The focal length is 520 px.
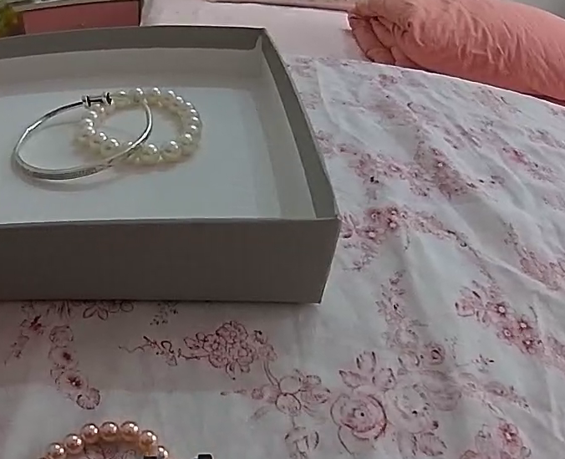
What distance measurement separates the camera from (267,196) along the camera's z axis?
0.706 ft

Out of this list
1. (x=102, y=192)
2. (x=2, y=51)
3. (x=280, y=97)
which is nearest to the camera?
(x=102, y=192)

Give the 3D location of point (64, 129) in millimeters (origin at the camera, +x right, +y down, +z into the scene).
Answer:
(-108, -56, 247)

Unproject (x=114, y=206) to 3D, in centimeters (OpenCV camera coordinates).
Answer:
(-6.6, -1.0, 20.0)

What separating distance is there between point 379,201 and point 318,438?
0.121 meters

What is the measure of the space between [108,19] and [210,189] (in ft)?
5.863

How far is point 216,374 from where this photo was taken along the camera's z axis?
0.144 meters

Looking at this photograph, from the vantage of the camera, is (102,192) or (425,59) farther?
(425,59)

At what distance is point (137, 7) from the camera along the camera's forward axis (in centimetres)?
171.5

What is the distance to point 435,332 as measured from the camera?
17.0cm

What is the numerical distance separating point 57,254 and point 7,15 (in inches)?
79.96

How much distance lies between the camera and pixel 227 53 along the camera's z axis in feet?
1.018

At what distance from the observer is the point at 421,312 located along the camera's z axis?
17.6cm

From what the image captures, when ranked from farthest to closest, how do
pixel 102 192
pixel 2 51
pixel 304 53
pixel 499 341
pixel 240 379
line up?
pixel 304 53, pixel 2 51, pixel 102 192, pixel 499 341, pixel 240 379

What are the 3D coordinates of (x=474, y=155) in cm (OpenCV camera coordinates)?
(11.1, -4.6, 28.3)

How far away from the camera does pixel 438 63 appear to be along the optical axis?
3.443 ft

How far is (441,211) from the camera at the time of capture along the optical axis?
231mm

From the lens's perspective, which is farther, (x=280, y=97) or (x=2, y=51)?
(x=2, y=51)

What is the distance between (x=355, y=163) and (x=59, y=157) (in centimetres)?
14.0

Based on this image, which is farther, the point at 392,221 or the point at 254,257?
the point at 392,221

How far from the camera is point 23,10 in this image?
1639 mm

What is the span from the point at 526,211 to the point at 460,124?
0.092 meters

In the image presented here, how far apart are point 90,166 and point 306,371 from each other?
12.7cm
